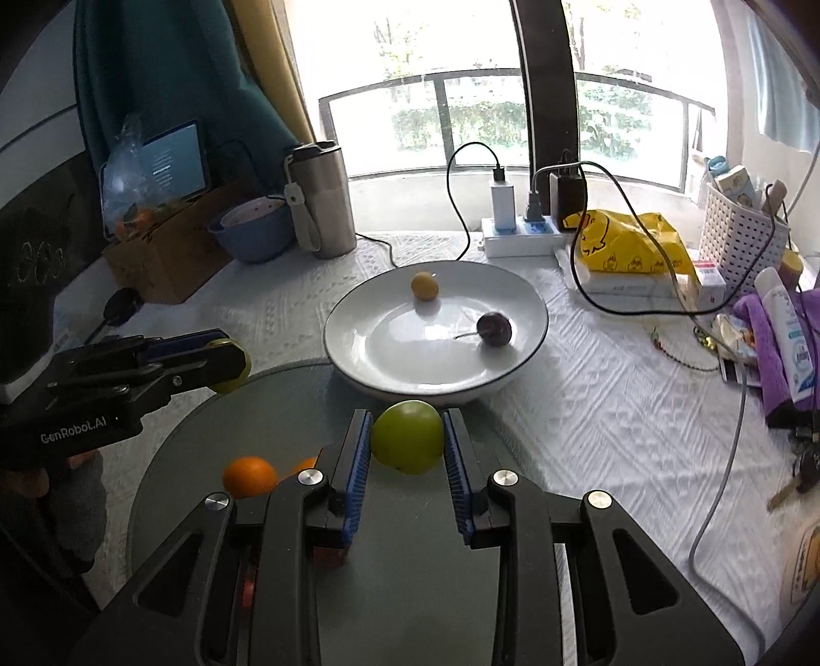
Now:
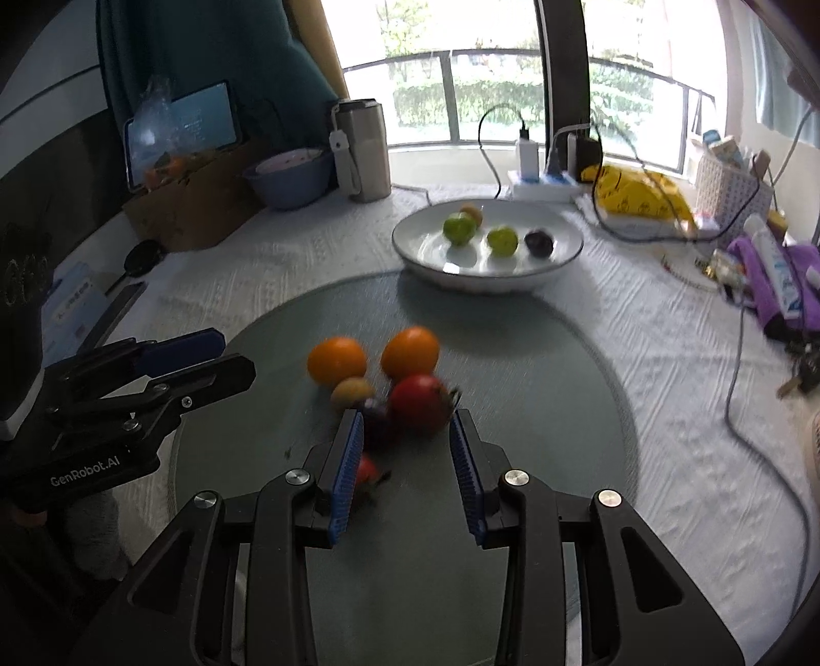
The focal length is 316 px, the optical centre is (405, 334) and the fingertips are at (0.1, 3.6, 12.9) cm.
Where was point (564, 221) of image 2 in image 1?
[533, 291]
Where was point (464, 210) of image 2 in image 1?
[417, 281]
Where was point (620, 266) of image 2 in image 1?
[598, 347]
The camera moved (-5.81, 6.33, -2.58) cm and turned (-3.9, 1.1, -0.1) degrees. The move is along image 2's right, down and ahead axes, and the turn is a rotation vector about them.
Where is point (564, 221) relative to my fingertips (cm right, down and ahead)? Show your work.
In image 1: (533, 291)
Lens distortion: too large to triangulate
Estimated depth ≈ 27.5 cm
Right of the camera ≈ 16.0 cm
Down from the camera ≈ -11.5 cm
From the fingertips = (right, down, depth) − fingertips = (16.0, -11.5, 27.5) − (0.1, 3.6, 12.9) = (15.9, -15.1, 14.6) cm
Between the fingers? no
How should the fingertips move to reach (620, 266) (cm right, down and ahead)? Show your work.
In image 1: (598, 347)
Lens distortion: too large to triangulate
Estimated depth ≈ 25.4 cm
Right of the camera ≈ 21.3 cm
Down from the camera ≈ -6.7 cm
From the fingertips = (right, down, depth) − fingertips = (21.3, -6.7, 25.4) − (0.1, 3.6, 12.9) = (21.2, -10.3, 12.5) cm
Between the fingers? no
